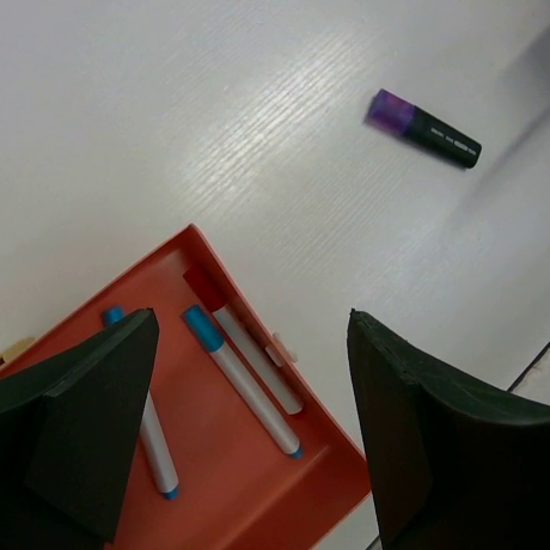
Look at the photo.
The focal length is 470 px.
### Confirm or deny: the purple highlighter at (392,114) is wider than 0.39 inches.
Yes.

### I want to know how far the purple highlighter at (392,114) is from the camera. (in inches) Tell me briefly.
Estimated at 14.9 inches.

